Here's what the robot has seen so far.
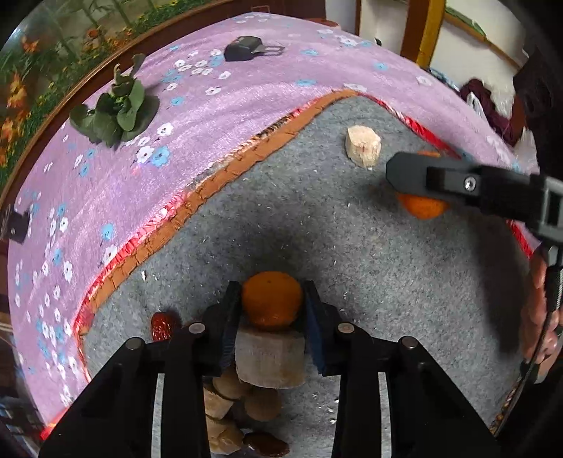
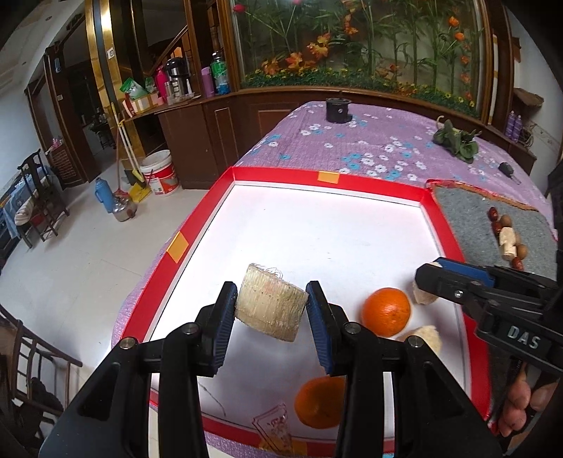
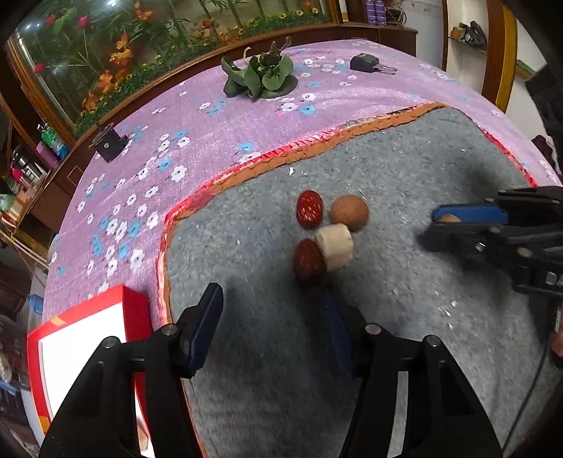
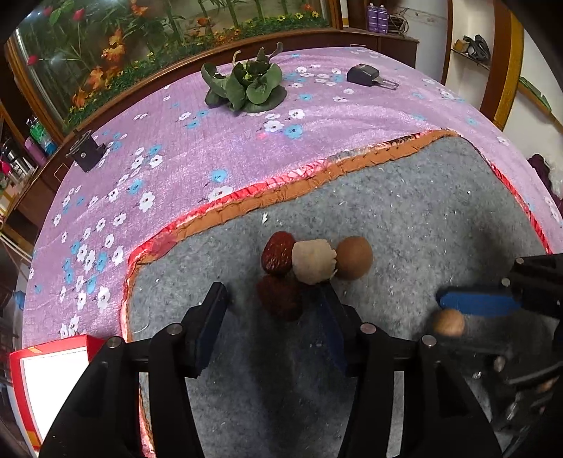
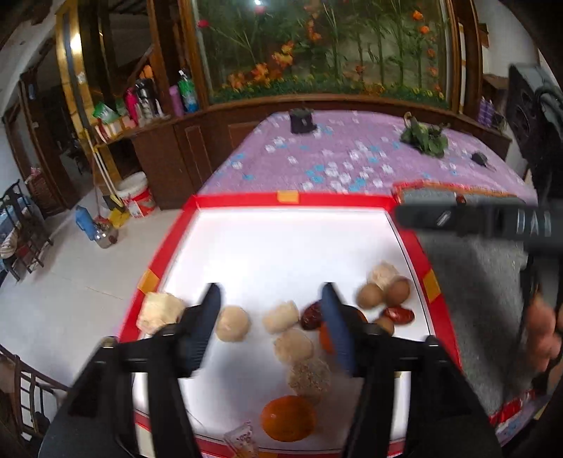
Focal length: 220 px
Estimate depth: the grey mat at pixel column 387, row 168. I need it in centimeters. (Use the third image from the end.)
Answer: Around 15.7 centimetres.
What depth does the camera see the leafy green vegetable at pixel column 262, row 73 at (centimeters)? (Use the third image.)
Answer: Approximately 27.4 centimetres.
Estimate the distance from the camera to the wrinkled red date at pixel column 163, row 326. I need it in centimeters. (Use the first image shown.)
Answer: Roughly 11.6 centimetres from the viewpoint.
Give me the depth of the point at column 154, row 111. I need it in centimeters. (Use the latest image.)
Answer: Estimated at 135.8 centimetres.
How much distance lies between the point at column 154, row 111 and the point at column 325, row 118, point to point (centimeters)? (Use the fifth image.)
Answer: Approximately 144.1 centimetres.
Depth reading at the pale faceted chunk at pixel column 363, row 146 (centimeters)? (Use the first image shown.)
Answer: Estimated at 13.5 centimetres.
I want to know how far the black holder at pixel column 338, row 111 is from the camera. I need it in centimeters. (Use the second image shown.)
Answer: Roughly 47.1 centimetres from the viewpoint.
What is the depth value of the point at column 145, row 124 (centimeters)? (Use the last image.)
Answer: 129.3 centimetres, roughly.
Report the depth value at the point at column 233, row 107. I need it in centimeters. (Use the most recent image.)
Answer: Around 124.2 centimetres.
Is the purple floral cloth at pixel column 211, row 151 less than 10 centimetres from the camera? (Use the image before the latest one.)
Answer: No
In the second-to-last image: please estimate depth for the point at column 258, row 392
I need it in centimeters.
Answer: Estimated at 9.6 centimetres.
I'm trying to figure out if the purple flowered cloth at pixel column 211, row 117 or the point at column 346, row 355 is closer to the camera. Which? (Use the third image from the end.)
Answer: The point at column 346, row 355 is closest.
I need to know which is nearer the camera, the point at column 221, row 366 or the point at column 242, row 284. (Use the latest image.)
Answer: It's the point at column 221, row 366.
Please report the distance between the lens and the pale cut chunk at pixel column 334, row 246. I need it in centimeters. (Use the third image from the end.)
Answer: It's roughly 11.9 centimetres from the lens.
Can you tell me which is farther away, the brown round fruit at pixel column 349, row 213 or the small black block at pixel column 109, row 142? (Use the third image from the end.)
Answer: the small black block
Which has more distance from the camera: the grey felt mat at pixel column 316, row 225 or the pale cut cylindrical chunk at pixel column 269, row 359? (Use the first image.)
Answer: I think the grey felt mat.
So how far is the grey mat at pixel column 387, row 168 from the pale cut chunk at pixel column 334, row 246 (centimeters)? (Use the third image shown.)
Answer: Approximately 9.4 centimetres.
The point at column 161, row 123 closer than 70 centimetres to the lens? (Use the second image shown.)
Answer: No
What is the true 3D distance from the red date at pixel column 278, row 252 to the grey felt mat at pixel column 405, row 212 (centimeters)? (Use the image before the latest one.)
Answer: Looks like 10.0 centimetres.
